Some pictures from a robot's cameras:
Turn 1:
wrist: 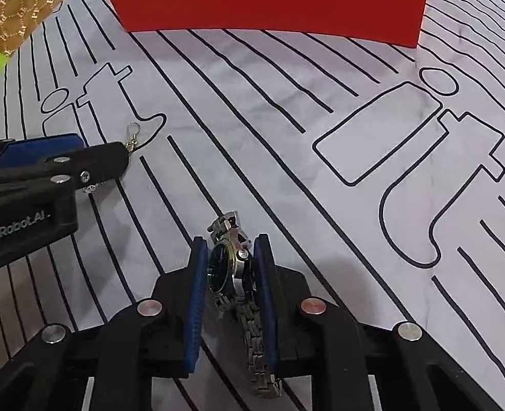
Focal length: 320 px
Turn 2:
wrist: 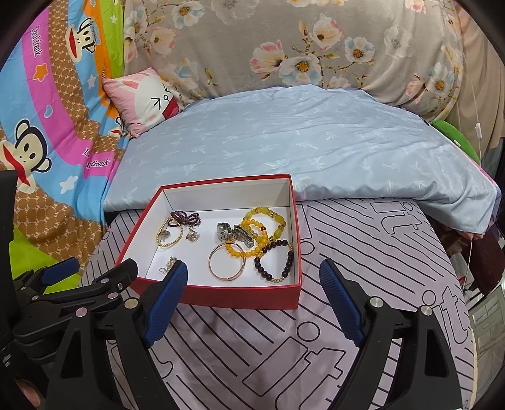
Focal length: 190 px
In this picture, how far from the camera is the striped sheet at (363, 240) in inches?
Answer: 10.2
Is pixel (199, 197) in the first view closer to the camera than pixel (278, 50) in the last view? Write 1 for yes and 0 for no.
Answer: 1
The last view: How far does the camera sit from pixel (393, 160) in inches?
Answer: 14.0
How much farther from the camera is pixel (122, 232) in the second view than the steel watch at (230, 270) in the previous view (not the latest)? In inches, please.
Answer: 9.2
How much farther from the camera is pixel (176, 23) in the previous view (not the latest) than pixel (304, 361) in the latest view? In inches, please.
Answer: 1.8
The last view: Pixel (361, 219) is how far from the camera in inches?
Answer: 11.3
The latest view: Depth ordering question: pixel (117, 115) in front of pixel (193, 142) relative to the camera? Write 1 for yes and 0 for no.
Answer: 0
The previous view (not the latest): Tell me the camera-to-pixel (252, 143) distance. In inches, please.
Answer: 6.2
